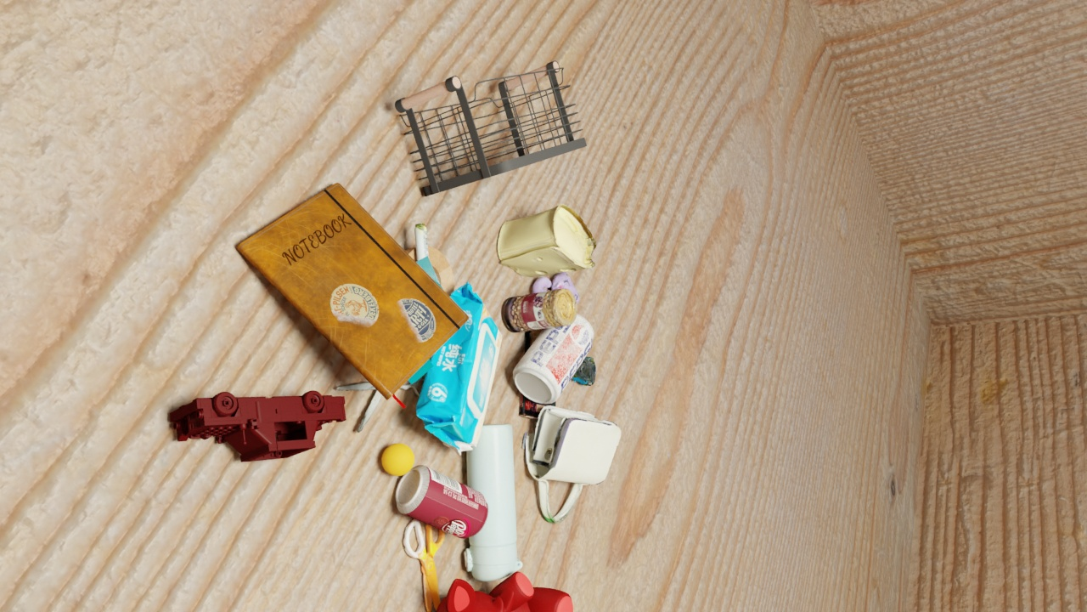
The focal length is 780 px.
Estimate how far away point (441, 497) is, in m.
0.961
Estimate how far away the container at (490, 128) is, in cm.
108.9
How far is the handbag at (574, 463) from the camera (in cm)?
121.3
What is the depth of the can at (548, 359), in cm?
117.6
